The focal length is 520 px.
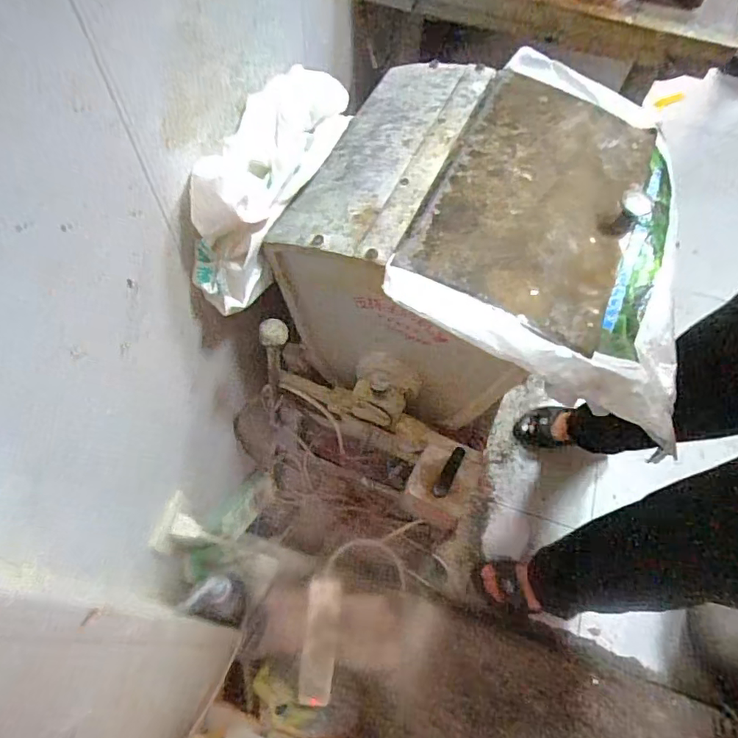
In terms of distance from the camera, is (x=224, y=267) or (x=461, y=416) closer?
(x=224, y=267)

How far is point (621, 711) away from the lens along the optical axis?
90.3 cm

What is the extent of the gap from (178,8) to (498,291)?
1.330ft

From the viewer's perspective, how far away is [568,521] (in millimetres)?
1150

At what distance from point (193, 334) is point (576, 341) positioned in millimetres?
471

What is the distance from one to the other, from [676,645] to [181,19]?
130.5 centimetres

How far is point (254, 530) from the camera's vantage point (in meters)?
1.072

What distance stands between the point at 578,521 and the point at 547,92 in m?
0.867

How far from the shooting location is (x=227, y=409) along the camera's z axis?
2.843ft

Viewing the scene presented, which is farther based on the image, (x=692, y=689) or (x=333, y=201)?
(x=692, y=689)

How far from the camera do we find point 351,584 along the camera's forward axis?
2.862 ft

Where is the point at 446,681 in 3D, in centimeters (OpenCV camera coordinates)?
(13.7, 55.1, 91.1)

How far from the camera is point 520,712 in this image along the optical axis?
905 mm

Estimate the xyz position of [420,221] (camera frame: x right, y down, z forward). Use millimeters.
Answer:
(59, -170, 595)

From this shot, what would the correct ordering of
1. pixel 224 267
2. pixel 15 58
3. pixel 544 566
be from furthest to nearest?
pixel 544 566 > pixel 224 267 > pixel 15 58

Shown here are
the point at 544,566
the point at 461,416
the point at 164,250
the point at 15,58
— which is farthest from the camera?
the point at 544,566

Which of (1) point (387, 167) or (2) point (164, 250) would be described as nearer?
(2) point (164, 250)

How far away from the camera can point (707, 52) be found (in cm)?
77.8

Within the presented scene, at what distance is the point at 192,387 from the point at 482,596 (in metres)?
0.731

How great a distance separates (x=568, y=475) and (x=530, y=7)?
92.7 cm

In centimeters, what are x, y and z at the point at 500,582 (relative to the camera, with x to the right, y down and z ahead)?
(27.3, 44.5, 107.6)

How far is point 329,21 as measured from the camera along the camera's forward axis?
0.896 m

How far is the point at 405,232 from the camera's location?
0.589 m
